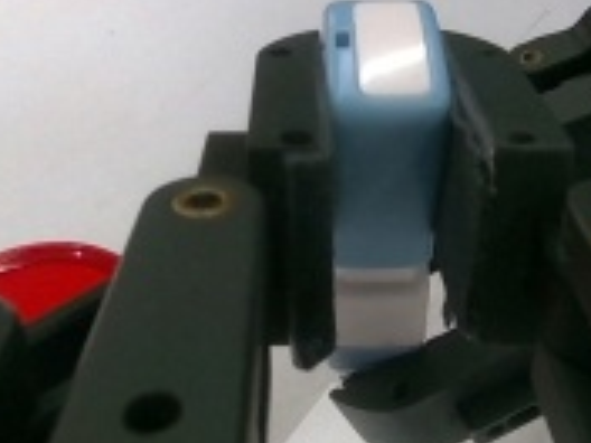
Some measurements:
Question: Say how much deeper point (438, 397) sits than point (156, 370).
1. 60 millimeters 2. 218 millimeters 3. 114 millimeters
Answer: 1. 60 millimeters

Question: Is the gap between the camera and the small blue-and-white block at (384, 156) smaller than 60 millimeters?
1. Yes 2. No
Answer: 2. No

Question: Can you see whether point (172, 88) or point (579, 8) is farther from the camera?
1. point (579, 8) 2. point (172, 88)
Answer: 1. point (579, 8)

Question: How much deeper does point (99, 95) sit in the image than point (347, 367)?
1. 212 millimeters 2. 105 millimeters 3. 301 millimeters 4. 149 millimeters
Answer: 1. 212 millimeters

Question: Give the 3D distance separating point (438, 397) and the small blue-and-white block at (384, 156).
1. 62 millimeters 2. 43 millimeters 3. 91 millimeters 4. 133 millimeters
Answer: 2. 43 millimeters

